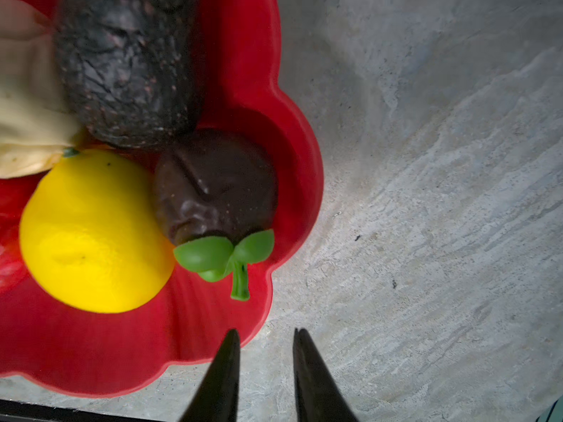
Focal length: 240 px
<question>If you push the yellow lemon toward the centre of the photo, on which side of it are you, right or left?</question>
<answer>left</answer>
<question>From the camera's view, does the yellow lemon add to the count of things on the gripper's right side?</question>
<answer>no</answer>
